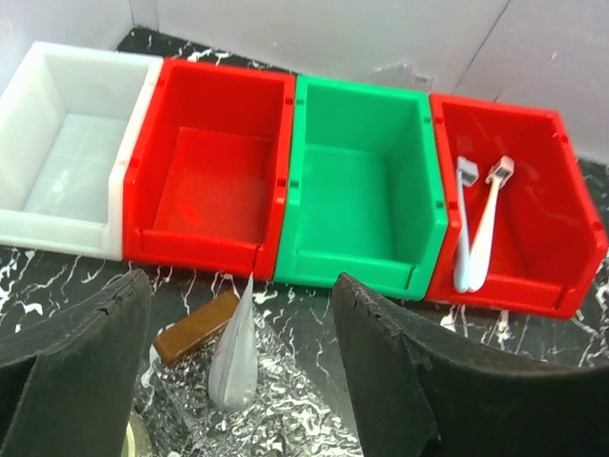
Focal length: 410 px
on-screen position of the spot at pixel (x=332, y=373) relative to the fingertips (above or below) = below
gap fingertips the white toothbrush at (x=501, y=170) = 14.3 inches
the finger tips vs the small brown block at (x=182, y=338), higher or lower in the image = higher
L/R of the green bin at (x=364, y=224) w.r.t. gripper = right
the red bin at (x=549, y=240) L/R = right
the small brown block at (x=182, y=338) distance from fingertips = 4.5 inches
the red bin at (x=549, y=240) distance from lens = 13.6 inches
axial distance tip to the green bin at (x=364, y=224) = 6.7 inches
